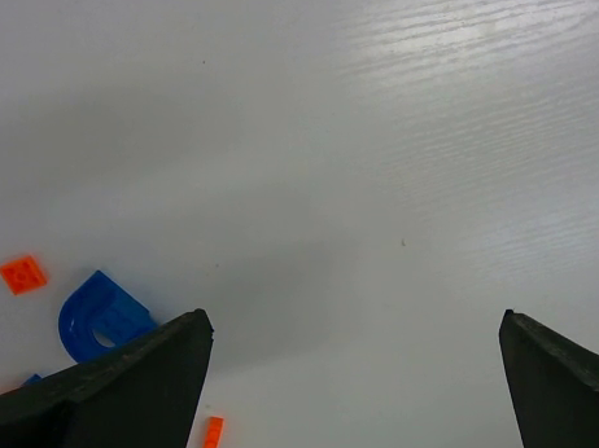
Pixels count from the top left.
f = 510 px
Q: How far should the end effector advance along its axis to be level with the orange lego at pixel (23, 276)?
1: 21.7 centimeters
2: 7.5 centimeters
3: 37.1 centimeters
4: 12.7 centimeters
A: 2
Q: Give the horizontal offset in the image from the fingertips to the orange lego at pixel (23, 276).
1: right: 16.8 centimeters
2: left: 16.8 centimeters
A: 2
